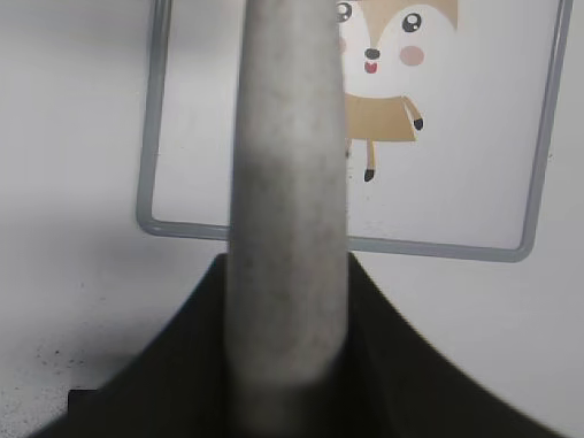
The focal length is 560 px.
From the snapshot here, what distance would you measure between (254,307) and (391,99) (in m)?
0.242

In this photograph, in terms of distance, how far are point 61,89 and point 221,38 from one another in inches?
3.30

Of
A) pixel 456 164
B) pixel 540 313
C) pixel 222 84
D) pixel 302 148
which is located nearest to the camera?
pixel 302 148

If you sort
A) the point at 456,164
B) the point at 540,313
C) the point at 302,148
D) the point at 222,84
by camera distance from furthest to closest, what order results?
the point at 540,313
the point at 456,164
the point at 222,84
the point at 302,148

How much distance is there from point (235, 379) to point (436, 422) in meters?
0.031

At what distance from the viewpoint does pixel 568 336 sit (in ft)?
1.138

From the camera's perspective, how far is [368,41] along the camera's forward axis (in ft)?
0.963

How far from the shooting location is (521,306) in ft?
1.113

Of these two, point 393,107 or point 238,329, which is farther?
point 393,107

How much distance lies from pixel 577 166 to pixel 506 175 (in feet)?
0.149

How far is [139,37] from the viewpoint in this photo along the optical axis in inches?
11.06

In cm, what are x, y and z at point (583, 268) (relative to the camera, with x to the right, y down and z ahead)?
(17.3, 2.9, 34.0)

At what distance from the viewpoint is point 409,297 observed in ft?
1.080

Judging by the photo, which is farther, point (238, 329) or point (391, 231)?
point (391, 231)

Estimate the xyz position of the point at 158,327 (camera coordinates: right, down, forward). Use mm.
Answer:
(-72, 58, 311)

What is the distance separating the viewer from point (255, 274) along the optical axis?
78 mm

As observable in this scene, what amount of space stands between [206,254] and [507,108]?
0.606 ft

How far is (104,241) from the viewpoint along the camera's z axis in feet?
0.977

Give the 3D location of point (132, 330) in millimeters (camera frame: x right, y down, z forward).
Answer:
(-86, 60, 309)

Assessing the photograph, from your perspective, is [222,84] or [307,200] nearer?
[307,200]

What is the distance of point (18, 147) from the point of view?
283mm

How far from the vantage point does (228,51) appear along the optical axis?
28.5 centimetres

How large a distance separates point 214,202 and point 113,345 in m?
0.094
